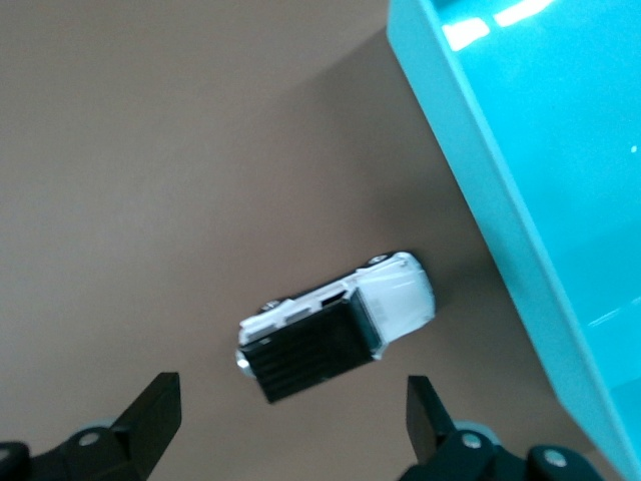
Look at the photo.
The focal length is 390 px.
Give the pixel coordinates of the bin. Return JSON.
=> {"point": [521, 170]}
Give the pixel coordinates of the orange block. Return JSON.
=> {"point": null}
